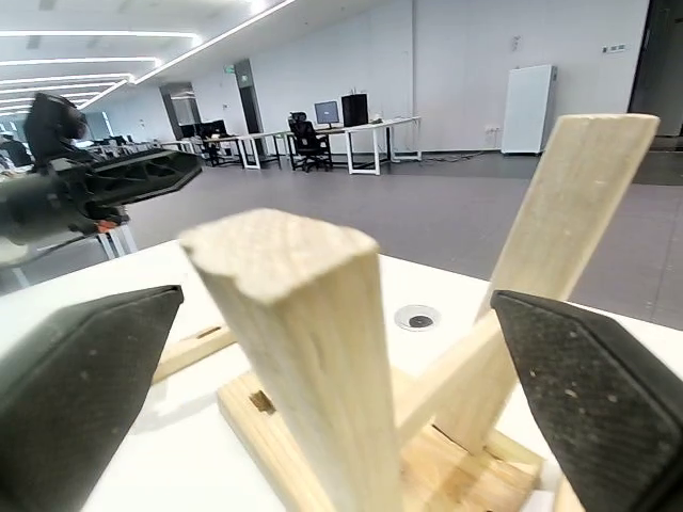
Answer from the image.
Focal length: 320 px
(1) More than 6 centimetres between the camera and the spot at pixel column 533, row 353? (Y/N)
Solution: Y.
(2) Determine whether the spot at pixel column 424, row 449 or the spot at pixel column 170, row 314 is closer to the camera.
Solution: spot at pixel column 170, row 314
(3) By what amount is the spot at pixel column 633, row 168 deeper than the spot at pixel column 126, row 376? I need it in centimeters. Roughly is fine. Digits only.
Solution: 6
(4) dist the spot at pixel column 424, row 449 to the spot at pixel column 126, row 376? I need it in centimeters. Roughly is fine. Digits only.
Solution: 21
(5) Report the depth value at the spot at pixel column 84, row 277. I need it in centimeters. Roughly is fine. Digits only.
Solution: 63
